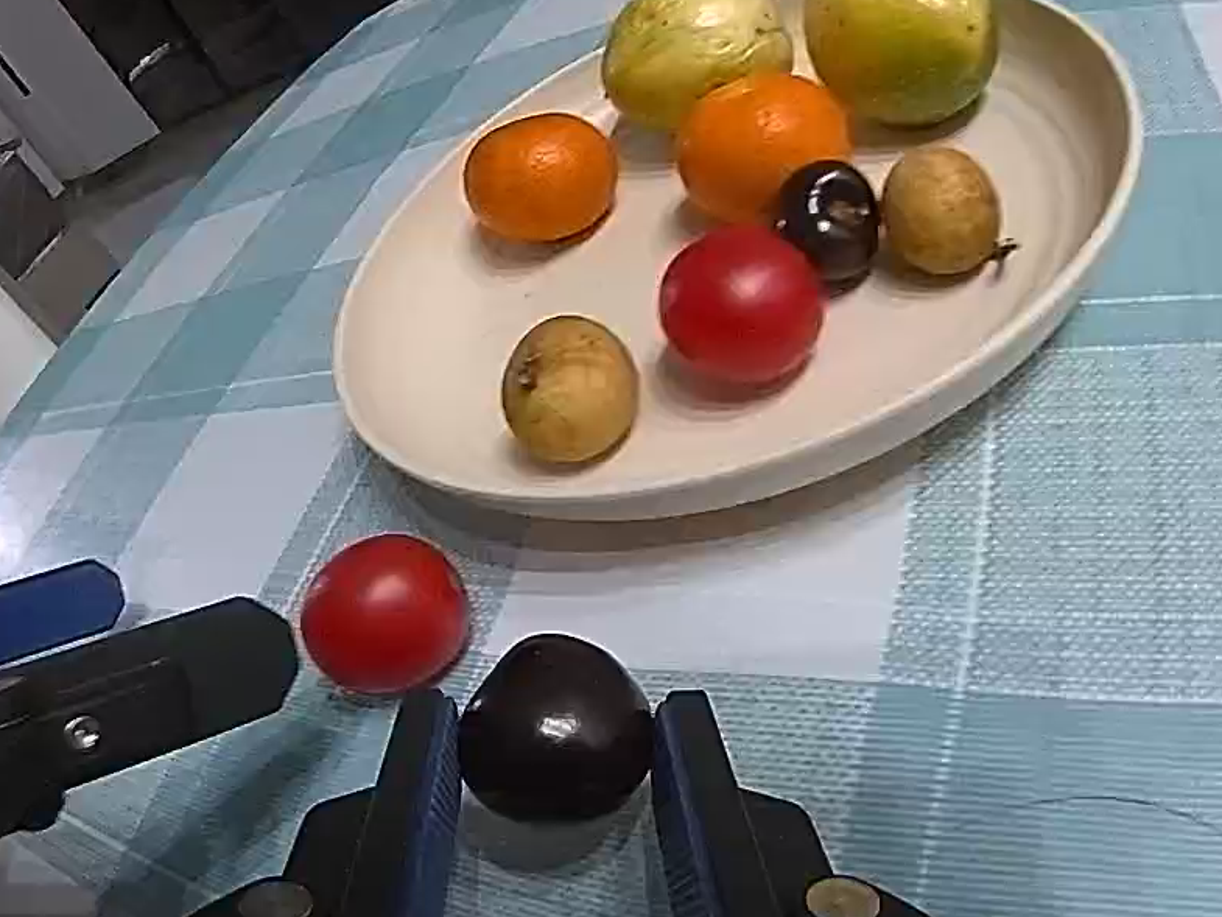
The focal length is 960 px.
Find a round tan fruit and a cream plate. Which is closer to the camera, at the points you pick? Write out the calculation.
Round tan fruit: pixel (570, 375), depth ≈ 16.4 cm
Cream plate: pixel (441, 298), depth ≈ 23.1 cm
Compare the depths: 16.4 < 23.1
Answer: round tan fruit
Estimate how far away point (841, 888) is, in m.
0.08
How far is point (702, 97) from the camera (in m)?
0.19
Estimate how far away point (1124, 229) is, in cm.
15.9
